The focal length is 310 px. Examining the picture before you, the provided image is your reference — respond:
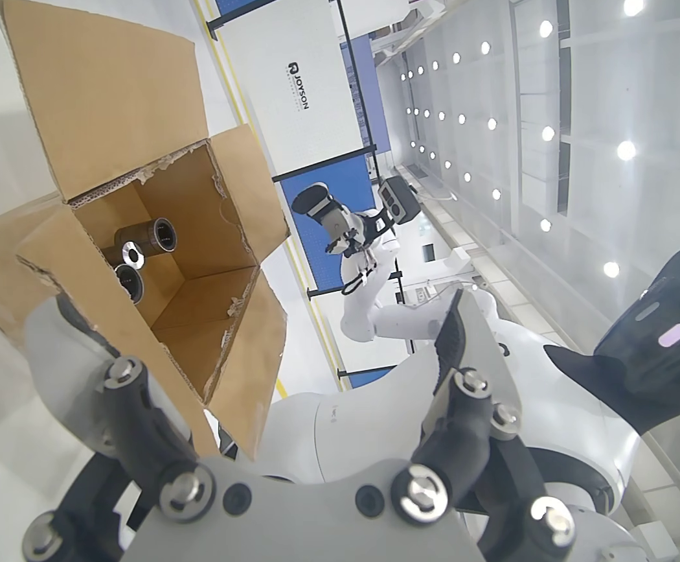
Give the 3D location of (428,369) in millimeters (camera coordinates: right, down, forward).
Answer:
(150, 151, 546)

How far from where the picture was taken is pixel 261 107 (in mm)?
2848

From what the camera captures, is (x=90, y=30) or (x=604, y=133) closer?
(x=90, y=30)

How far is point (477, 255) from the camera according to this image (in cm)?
674.3

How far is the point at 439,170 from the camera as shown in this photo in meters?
7.61

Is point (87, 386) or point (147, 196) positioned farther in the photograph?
point (147, 196)

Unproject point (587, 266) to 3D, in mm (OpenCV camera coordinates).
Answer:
(3756, -217, 4943)

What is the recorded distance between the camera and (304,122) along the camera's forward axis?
2889 mm

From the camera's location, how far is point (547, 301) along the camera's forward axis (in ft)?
18.33

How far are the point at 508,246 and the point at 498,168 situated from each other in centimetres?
148.7

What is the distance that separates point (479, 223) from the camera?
6855mm

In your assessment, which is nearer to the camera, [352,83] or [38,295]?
[38,295]

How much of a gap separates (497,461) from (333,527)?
4.6cm

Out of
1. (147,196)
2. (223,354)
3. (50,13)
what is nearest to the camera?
(50,13)

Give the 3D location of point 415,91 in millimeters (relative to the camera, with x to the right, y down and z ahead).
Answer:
(1679, -4216, 6969)

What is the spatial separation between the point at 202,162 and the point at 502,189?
22.208 ft

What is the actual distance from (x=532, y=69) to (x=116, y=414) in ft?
21.28

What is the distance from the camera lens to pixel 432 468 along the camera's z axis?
0.06 metres

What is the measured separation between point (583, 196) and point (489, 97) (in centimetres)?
243.2

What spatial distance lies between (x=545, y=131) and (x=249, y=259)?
5.95 m

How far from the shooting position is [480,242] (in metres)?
6.81

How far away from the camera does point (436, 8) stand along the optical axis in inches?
200.84

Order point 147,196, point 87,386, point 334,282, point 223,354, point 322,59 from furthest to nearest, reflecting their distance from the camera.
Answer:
point 334,282 > point 322,59 > point 147,196 > point 223,354 > point 87,386
